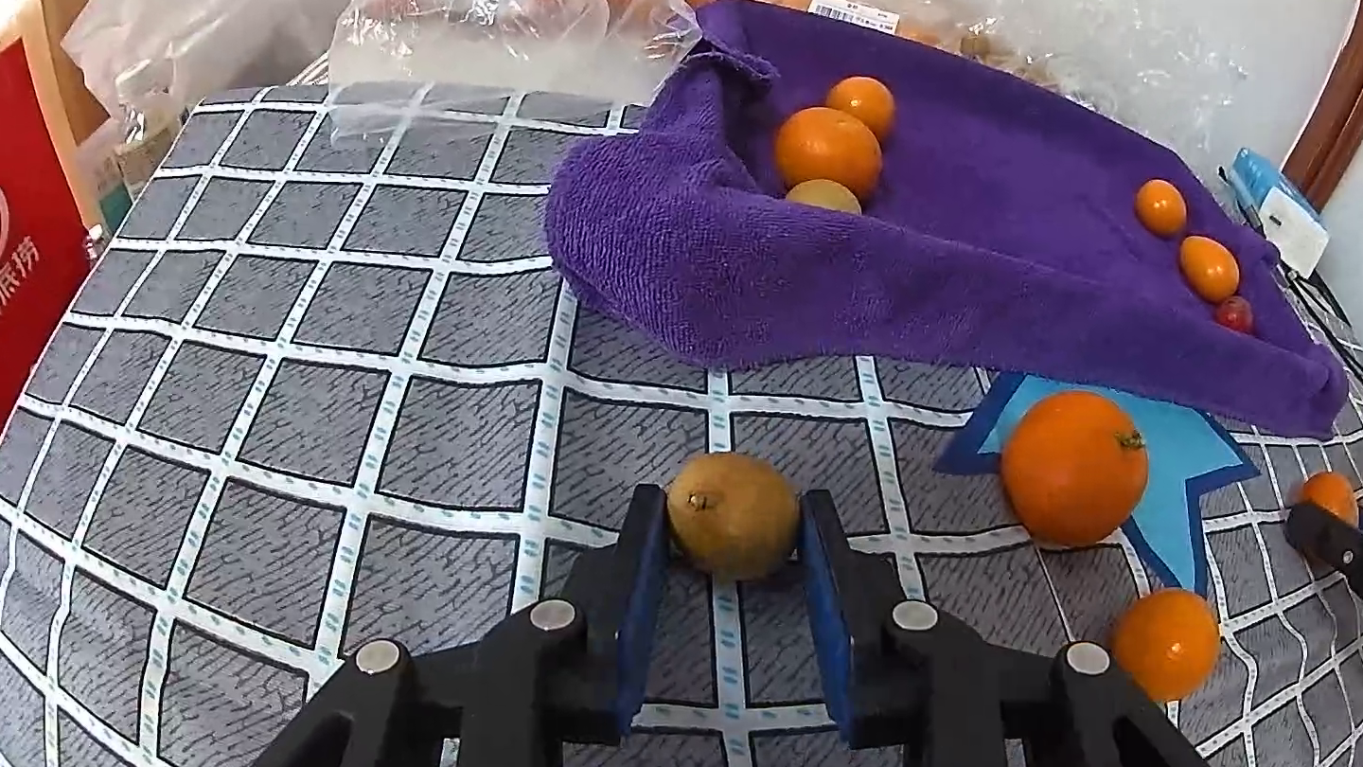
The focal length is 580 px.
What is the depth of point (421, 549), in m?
0.10
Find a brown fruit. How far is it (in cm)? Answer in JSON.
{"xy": [733, 515], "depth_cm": 10.6}
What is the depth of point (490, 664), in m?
0.07
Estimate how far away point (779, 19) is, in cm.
26.8
